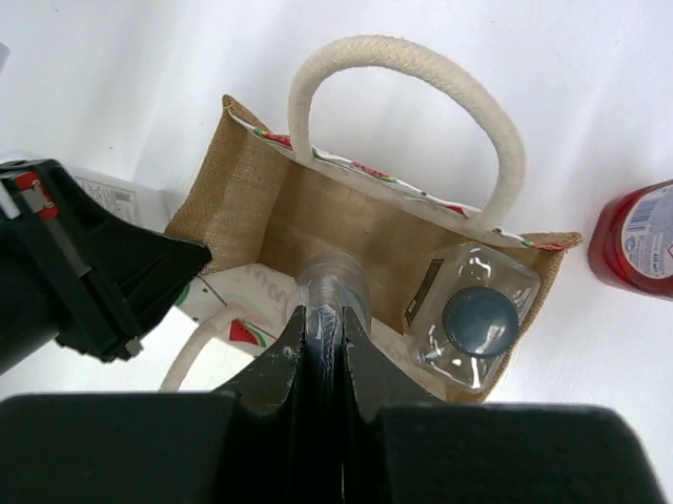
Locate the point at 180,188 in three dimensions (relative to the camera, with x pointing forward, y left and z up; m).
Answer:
(0.400, 0.152, 0.065)

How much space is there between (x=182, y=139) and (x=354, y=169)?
234mm

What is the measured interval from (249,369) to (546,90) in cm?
38.3

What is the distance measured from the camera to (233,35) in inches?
15.52

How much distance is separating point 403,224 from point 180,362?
0.734 feet

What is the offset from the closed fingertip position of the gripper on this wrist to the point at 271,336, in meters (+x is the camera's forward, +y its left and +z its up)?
(0.118, 0.038, -0.032)

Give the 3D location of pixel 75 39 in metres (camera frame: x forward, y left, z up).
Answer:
(0.413, 0.265, 0.219)

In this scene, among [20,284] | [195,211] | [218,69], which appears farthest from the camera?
[218,69]

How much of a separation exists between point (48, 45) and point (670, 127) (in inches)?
23.40

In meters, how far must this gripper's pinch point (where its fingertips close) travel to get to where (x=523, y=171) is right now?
0.093

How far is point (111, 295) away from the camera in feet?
0.646

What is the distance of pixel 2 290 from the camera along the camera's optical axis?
163mm

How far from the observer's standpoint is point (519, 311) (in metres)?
0.207

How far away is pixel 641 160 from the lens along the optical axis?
1.162 ft

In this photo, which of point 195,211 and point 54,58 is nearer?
point 195,211

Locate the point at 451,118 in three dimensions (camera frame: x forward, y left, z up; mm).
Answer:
(372, -104, 125)

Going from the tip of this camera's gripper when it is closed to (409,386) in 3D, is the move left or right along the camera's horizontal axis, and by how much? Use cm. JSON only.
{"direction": "right", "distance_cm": 1.8}

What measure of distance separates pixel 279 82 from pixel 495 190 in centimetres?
28.1

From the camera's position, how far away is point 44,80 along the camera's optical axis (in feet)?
1.365

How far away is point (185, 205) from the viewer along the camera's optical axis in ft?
0.808

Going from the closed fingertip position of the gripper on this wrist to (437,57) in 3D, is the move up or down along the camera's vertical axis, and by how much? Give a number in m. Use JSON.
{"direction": "up", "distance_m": 0.081}

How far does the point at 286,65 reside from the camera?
388 mm

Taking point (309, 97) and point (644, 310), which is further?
point (644, 310)

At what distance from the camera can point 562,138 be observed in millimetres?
362

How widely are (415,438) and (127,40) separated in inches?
19.22

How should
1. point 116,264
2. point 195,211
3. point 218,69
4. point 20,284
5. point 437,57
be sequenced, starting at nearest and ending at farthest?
1. point 437,57
2. point 20,284
3. point 116,264
4. point 195,211
5. point 218,69
